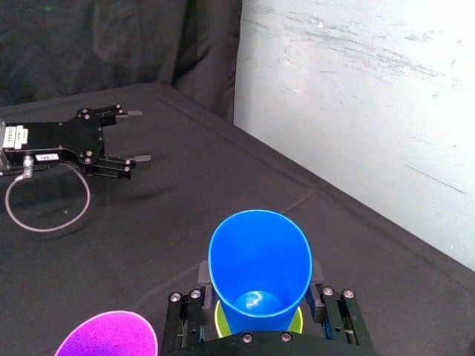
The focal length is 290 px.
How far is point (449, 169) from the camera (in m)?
0.578
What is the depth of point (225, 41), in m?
0.787
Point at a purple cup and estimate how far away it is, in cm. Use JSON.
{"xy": [117, 333], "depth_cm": 21.6}
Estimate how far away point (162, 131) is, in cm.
59.3
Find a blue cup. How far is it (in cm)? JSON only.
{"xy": [260, 255], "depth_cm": 19.2}
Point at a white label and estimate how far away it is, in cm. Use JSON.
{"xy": [9, 140], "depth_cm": 30.7}
